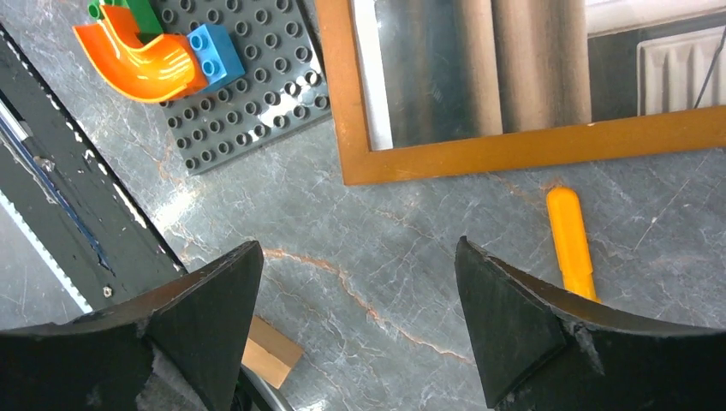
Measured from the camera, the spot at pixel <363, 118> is 0.22 m away.
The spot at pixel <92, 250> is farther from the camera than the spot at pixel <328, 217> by 0.07 m.
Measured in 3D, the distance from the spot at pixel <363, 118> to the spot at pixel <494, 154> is 0.08 m.
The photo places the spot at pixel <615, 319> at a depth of 0.07 m.
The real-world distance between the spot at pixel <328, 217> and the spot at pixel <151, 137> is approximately 0.16 m.
